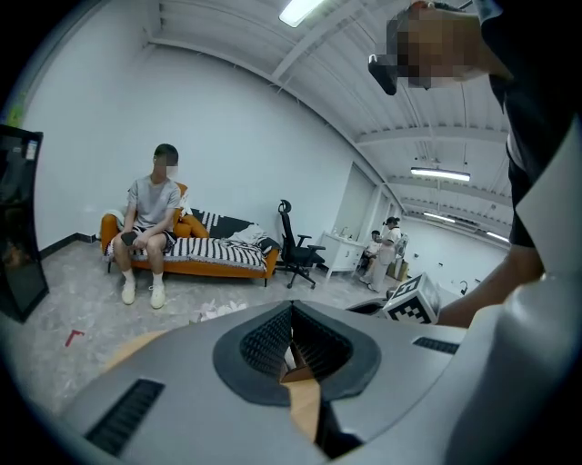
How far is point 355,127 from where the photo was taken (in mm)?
2067

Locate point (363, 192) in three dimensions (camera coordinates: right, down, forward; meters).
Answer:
(1.935, -1.109, 3.270)

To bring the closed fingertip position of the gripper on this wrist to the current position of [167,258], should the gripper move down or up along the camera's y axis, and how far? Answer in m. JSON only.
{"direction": "down", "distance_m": 0.142}

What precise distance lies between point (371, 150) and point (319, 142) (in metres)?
1.409

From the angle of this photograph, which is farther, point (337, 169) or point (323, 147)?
point (337, 169)

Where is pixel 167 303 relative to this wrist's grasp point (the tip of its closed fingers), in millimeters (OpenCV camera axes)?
(-957, 492, 692)

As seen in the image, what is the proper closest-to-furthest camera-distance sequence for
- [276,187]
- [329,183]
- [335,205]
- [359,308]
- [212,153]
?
[359,308] → [212,153] → [276,187] → [329,183] → [335,205]

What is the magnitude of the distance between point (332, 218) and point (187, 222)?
8.026 feet

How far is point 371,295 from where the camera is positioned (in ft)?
7.152

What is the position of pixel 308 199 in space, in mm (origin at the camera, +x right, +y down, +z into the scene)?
(333, -600, 2299)

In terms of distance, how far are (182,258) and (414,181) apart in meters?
4.792

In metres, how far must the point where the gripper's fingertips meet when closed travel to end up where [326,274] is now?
2.714

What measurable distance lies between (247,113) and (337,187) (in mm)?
2017

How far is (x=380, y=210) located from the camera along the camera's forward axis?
3.949m

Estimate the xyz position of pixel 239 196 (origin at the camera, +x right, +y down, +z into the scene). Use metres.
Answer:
(-0.653, -0.499, 1.725)

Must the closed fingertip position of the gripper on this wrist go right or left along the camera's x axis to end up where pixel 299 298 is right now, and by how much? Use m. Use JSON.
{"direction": "right", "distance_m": 0.117}

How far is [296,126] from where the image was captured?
181.4cm

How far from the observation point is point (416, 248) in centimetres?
422.6

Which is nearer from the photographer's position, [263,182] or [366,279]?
[263,182]

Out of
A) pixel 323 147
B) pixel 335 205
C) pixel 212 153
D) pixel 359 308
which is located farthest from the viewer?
pixel 335 205

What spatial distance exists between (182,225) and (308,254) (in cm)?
158.1

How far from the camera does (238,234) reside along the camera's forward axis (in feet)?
5.412

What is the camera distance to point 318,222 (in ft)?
8.407

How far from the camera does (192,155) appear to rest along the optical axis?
1283mm

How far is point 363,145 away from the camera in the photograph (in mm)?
2394

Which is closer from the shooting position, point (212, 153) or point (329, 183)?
point (212, 153)

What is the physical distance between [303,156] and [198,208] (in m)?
1.702
